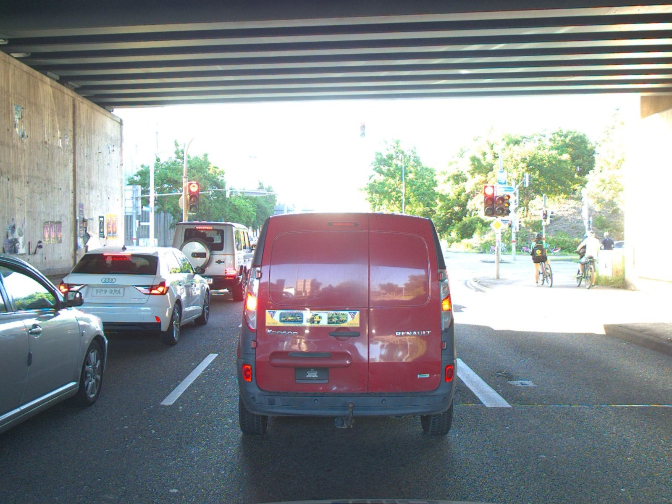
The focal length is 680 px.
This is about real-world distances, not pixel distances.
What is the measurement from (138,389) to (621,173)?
15.5m

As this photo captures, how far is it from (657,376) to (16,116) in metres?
12.2

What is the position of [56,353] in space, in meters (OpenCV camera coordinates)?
(-2.24, 0.77, 5.50)

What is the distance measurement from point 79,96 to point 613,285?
15.8 m

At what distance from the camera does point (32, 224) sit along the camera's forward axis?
14.2m

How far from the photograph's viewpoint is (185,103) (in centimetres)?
1958

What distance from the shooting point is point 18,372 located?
4.73 metres

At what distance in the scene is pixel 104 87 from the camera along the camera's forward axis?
17.8 metres

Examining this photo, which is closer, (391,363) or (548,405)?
(391,363)

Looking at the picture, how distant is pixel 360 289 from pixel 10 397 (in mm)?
2532

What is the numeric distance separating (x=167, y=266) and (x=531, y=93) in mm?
11988

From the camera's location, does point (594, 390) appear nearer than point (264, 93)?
Yes

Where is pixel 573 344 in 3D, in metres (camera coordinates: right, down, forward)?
(3.71, 1.38, 10.55)

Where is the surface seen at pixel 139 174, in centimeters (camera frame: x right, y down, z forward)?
(-2144, -801, 7452)

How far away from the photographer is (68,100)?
16.1 meters

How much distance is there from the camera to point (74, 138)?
16.5 meters

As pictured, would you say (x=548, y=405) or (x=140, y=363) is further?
(x=140, y=363)

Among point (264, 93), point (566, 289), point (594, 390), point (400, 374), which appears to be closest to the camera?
point (400, 374)

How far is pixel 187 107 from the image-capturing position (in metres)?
19.7

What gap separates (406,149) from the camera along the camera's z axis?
7238 cm

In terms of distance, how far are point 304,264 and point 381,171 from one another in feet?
228

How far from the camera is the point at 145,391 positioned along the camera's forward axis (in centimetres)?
710

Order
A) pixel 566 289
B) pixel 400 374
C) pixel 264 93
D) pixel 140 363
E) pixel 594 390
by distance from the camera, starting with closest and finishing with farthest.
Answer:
pixel 400 374 < pixel 594 390 < pixel 140 363 < pixel 264 93 < pixel 566 289
